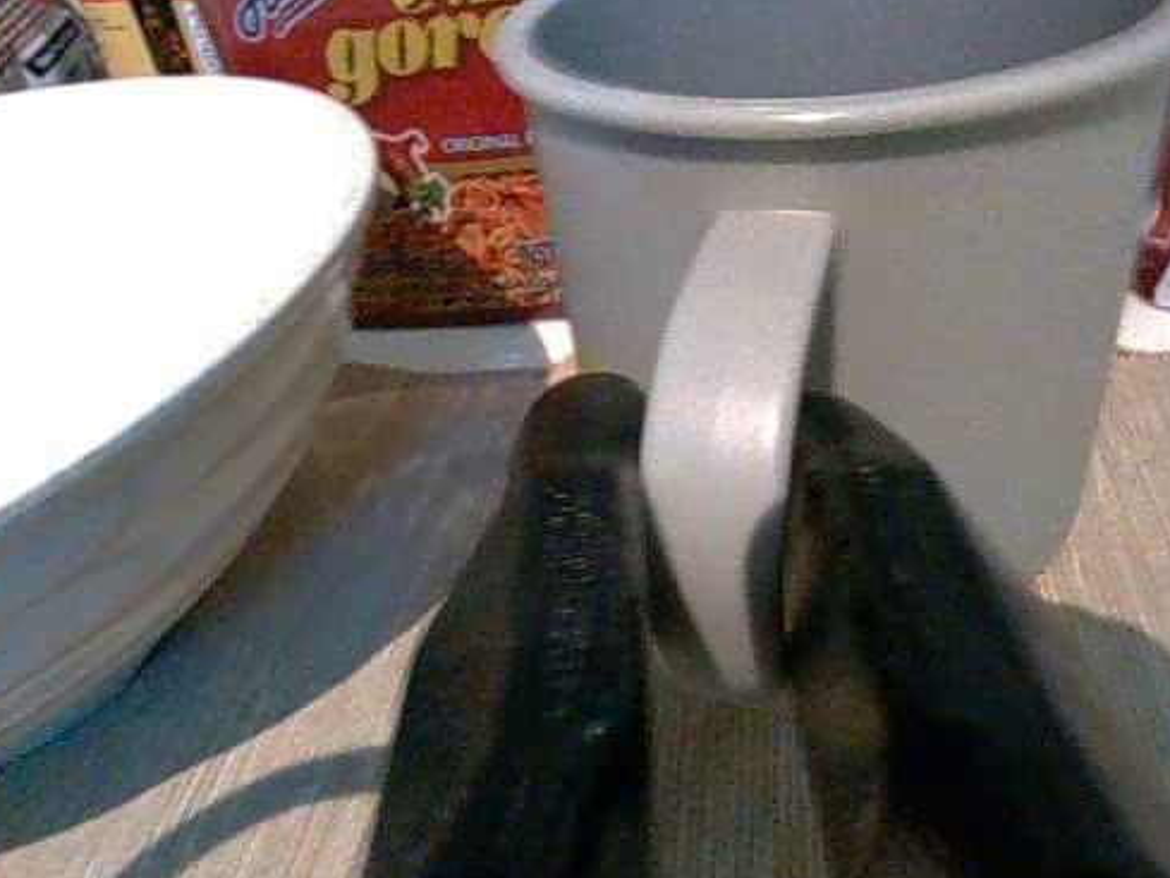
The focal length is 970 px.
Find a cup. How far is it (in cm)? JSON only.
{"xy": [845, 154], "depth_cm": 9.5}
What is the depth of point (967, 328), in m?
0.099
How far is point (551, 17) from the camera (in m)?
0.140
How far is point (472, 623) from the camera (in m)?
0.064
